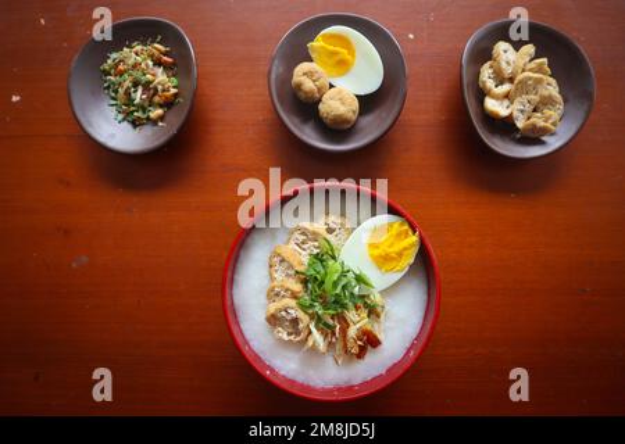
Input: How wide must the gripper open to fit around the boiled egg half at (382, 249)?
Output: 46 millimetres
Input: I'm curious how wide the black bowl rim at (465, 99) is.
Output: 97 millimetres
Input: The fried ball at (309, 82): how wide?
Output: 29 millimetres
